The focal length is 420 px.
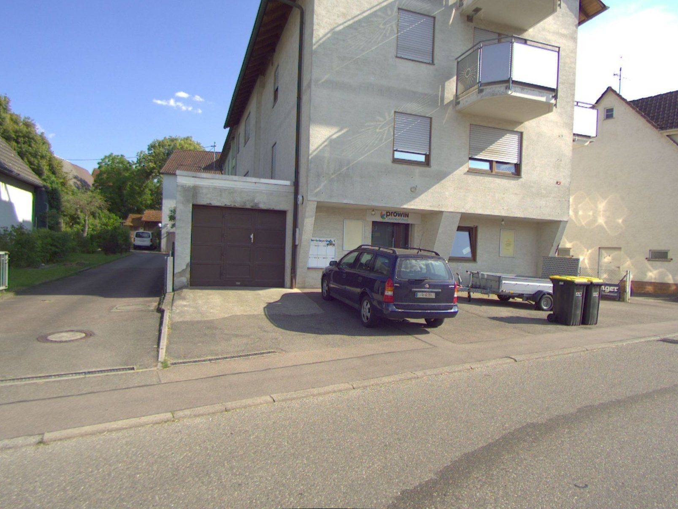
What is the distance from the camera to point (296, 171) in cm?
1172

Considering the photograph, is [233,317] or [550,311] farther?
[550,311]

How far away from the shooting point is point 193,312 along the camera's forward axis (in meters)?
7.92

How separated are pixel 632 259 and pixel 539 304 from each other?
528 inches

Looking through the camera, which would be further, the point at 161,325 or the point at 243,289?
the point at 243,289

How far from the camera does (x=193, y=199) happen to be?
11.0 meters

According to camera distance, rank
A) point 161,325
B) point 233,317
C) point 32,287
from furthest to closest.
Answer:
point 32,287 → point 233,317 → point 161,325

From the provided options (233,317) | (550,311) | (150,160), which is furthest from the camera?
(150,160)

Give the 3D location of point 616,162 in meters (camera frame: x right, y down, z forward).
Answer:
(14.41, -4.60, 22.19)

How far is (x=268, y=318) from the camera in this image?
26.1 feet

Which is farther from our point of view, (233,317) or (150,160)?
(150,160)

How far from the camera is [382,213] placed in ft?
41.8

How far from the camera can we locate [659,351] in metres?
7.37

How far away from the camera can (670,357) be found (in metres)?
6.82

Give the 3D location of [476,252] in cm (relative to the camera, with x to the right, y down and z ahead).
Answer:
(454, -6, 1399)

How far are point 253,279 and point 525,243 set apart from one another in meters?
9.44

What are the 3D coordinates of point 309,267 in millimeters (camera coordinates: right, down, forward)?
(-854, 343, 11973)

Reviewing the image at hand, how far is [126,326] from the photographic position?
6.77 m

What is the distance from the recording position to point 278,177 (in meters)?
14.2

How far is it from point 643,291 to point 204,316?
21.6m

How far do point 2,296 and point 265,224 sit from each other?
6.37 m

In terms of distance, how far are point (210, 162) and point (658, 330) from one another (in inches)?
1633

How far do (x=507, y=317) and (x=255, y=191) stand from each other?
23.3 feet
